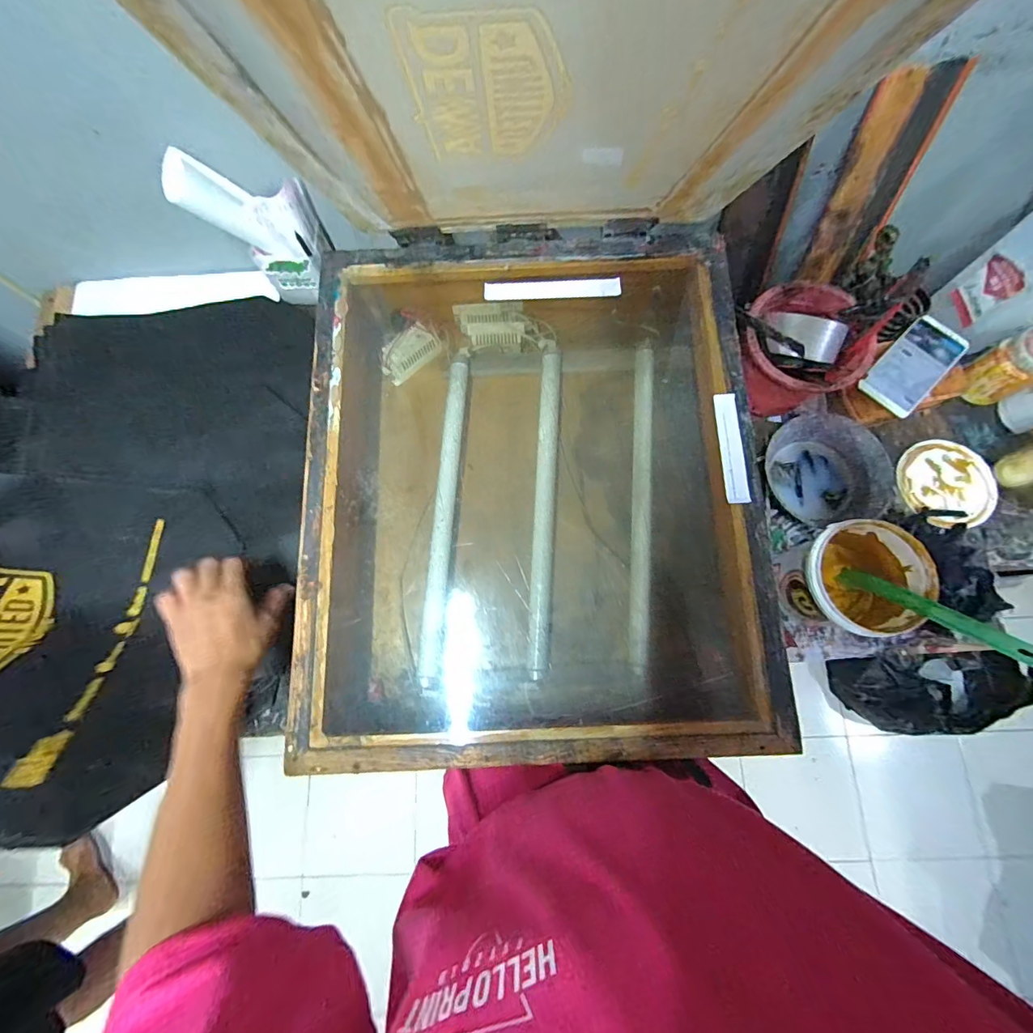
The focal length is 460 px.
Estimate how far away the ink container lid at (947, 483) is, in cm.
63.2
